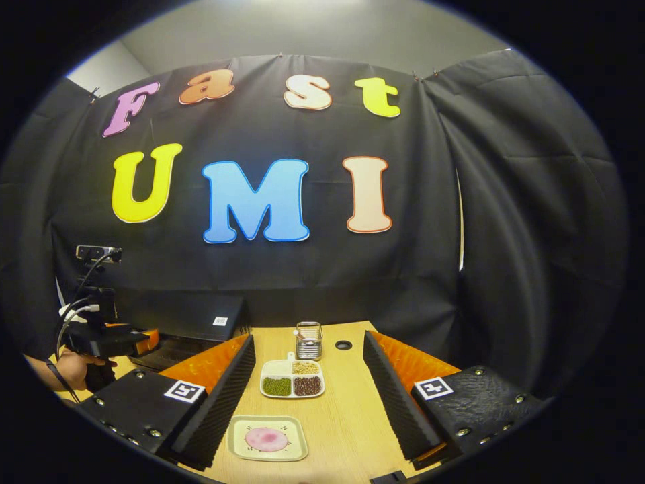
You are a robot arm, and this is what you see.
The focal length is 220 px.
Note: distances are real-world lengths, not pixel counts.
**What's the length of the vector from point column 281, row 135 to point column 203, row 161?**
Around 277 mm, point to point.

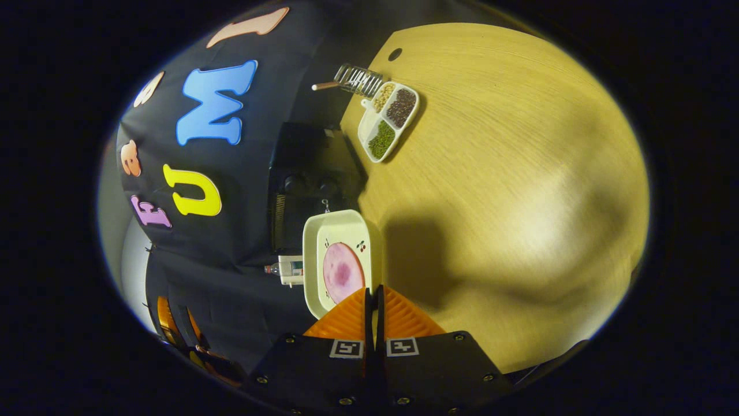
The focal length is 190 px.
**What's the length of the vector from point column 412, row 285 to the oven at column 306, row 173?**
Around 270 mm, point to point.

